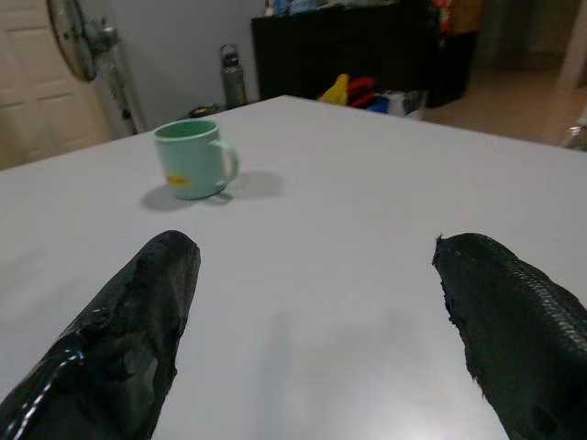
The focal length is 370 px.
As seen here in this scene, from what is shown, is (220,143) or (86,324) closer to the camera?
(86,324)

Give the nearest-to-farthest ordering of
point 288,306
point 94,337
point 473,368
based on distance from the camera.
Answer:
point 94,337, point 473,368, point 288,306

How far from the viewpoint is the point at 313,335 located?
26.9cm

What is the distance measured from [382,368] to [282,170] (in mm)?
339

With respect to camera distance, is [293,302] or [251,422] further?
[293,302]

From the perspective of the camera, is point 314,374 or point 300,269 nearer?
point 314,374

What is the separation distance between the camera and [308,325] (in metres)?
0.28

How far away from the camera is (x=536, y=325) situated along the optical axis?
0.212ft

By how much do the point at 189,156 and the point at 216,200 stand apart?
0.07 m

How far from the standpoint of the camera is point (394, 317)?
277 millimetres

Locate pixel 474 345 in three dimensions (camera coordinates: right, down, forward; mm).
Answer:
(41, 29, 85)

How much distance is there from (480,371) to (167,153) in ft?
1.34

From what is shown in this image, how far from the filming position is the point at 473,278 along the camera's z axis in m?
0.08

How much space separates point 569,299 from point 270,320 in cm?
23.8

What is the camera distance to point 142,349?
0.07m

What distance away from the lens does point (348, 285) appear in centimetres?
31.2

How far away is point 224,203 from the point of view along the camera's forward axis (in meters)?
0.46

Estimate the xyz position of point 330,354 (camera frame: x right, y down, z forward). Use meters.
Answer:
(0.025, 0.094, 0.254)

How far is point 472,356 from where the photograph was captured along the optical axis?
0.283 ft

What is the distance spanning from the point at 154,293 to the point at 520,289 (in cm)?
7.1

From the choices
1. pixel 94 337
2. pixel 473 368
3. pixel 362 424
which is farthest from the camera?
pixel 362 424

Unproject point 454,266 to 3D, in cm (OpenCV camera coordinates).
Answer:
(3.9, 1.2, 9.1)

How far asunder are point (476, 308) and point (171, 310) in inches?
2.64
